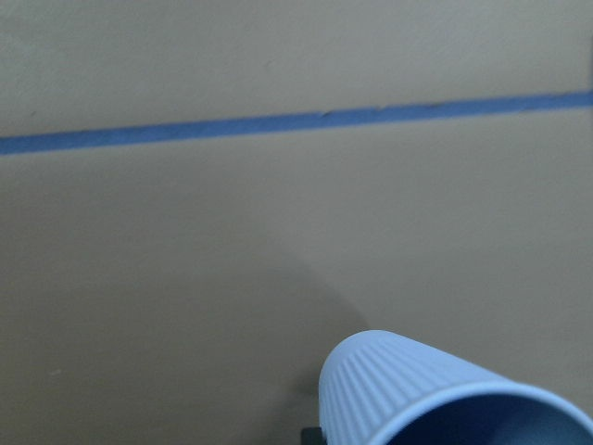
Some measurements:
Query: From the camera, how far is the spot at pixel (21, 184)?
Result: 23.9 cm
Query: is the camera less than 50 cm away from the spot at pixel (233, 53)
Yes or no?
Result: Yes
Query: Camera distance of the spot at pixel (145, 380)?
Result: 24.0 cm
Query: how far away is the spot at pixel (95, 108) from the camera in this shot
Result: 24.2 cm
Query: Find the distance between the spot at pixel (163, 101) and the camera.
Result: 24.4 cm
